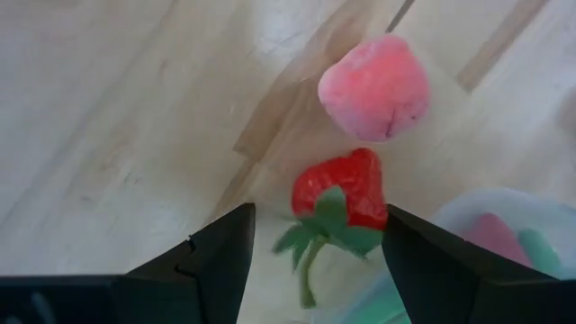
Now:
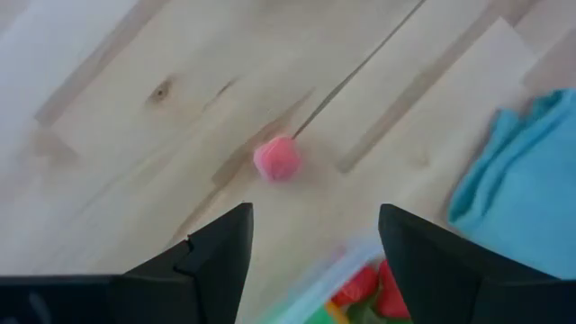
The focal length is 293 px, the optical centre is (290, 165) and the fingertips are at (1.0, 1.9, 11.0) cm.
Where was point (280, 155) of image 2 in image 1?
[395, 81]
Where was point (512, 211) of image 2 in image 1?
out of view
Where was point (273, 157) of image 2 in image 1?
[379, 87]
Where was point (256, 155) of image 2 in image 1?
[325, 83]
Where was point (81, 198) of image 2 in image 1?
out of view
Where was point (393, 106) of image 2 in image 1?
out of view
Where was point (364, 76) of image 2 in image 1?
out of view
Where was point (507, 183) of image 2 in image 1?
out of view
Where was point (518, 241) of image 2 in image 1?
out of view
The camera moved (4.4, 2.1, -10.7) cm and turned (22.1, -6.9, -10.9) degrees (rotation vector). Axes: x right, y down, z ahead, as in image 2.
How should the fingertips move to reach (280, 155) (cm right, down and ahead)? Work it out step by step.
Match in image 1: (395, 81)
Lens distortion: small
Without the rotation = (395, 81) rotated by (-22.1, 6.9, 10.9) degrees = (438, 220)
Disparity in x = 438 - 280 = 158 px
Pixels from centre = 438 - 290 = 148 px
Depth = (focal length × move right - pixels from centre × move ahead) / disparity = (293 × 4.4 - 148 × (-10.7)) / 158 = (1289.2 - (-1583.6)) / 158 = 2872.8 / 158 = 18.2 cm
Right of the camera = (x - centre x) × depth / focal length = (280 - 290) × 18.2 / 293 = -0.6 cm
Down from the camera = (y - centre y) × depth / focal length = (155 - 165) × 18.2 / 293 = -0.6 cm
From the fingertips = (right, down, depth) - fingertips = (-0.6, -0.6, 18.2) - (1.0, 1.9, 11.0) = (-1.6, -2.5, 7.2) cm
Between the fingers? no
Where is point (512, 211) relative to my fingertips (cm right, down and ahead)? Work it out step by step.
Match in image 1: out of view, so can't triangulate
Estimated depth ≈ 21.2 cm
Right of the camera ≈ 16.3 cm
Down from the camera ≈ 3.5 cm
From the fingertips = (right, down, depth) - fingertips = (16.3, 3.5, 21.2) - (1.0, 1.9, 11.0) = (15.3, 1.6, 10.2) cm
Between the fingers? no
